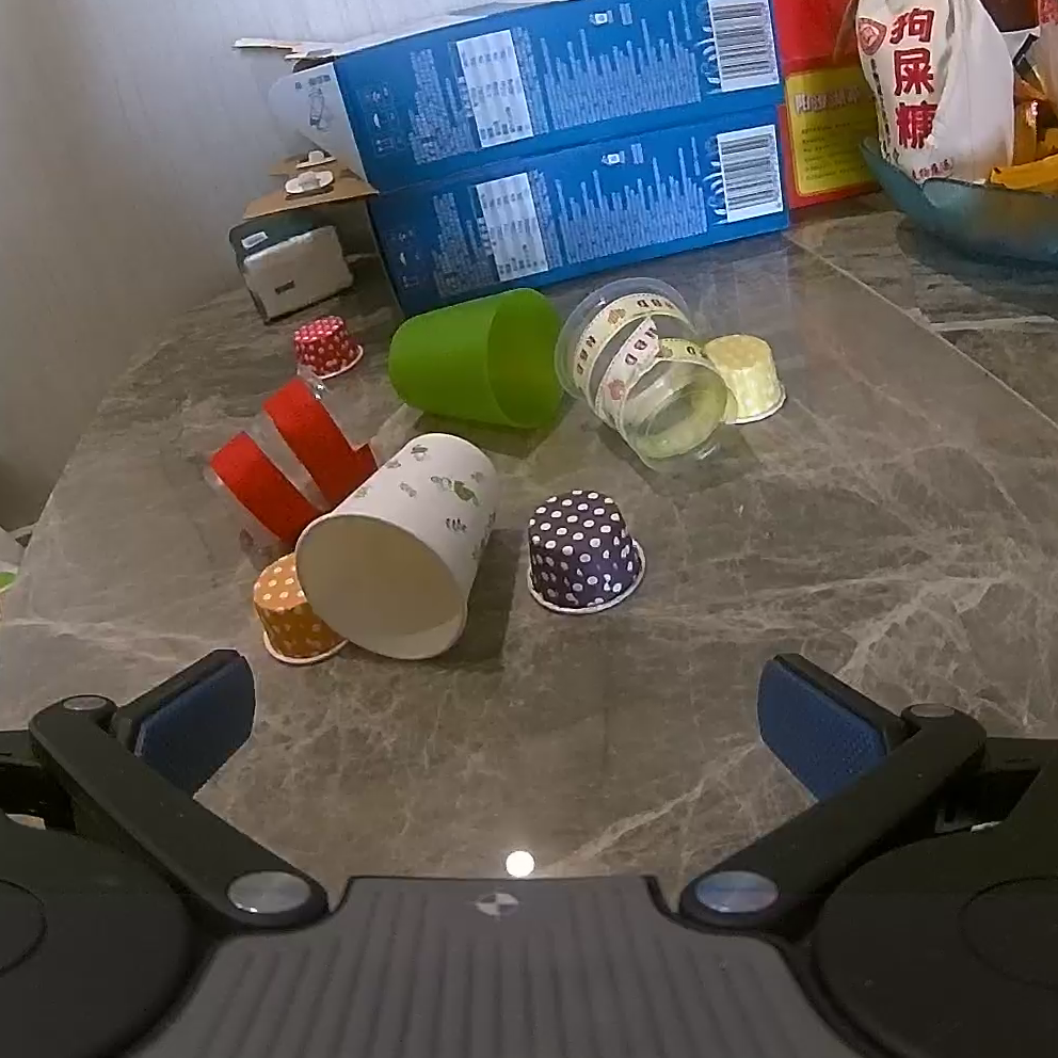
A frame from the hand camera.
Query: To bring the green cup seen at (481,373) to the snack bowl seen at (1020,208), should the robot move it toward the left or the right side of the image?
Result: Right.
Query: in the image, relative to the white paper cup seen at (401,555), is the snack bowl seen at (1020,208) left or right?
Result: Right.
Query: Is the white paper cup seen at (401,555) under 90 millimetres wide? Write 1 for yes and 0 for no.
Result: 1
